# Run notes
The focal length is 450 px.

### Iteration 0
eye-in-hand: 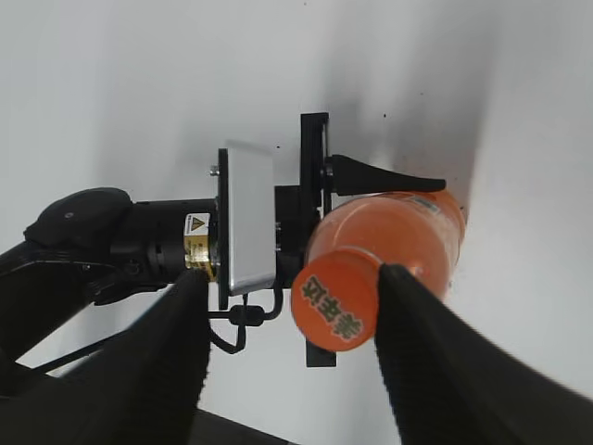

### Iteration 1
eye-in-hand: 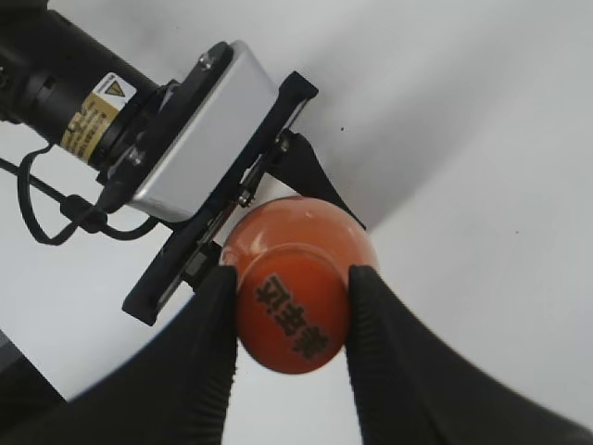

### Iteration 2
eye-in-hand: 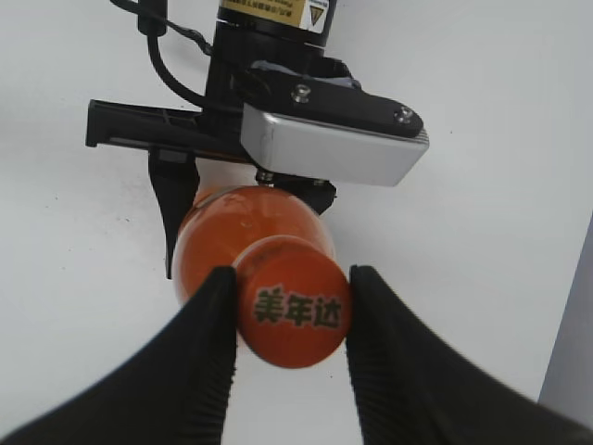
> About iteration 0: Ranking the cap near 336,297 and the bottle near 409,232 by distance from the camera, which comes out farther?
The bottle.
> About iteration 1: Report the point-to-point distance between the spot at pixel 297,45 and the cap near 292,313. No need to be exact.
Roughly 0.27 meters.
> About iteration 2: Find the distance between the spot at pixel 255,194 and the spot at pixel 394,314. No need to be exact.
Roughly 0.10 meters.
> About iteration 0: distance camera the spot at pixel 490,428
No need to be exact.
Roughly 0.06 meters.
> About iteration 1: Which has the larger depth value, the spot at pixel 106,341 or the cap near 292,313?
The spot at pixel 106,341.
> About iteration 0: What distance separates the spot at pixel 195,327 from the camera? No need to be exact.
Roughly 0.10 meters.
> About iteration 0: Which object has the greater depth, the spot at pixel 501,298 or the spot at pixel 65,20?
The spot at pixel 65,20.
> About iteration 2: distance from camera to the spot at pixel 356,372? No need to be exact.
Roughly 0.11 meters.
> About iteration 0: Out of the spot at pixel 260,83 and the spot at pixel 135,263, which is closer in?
The spot at pixel 135,263.
